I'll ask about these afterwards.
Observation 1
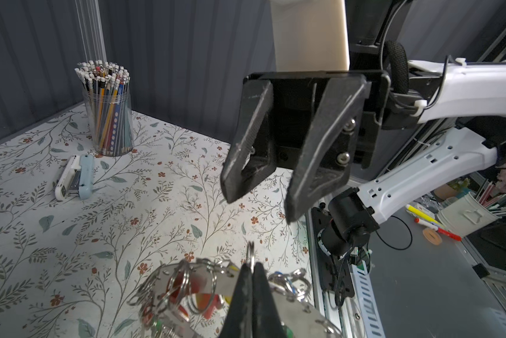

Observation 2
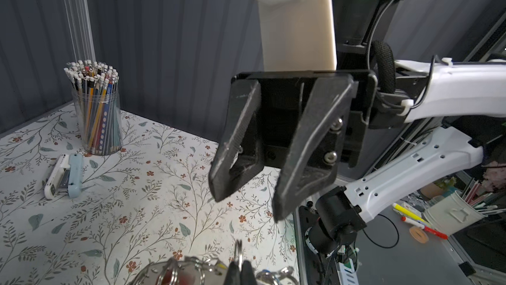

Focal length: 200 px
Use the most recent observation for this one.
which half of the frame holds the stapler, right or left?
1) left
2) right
1
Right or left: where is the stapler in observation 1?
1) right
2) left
2
